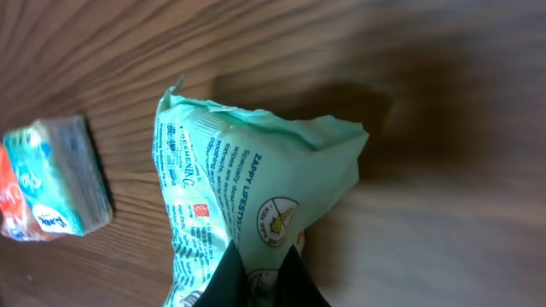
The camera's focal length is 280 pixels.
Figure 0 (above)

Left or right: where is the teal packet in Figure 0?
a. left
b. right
a
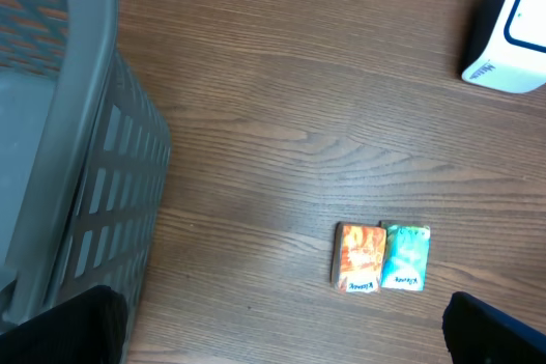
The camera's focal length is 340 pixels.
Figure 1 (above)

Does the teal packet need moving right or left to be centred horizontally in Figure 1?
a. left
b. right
a
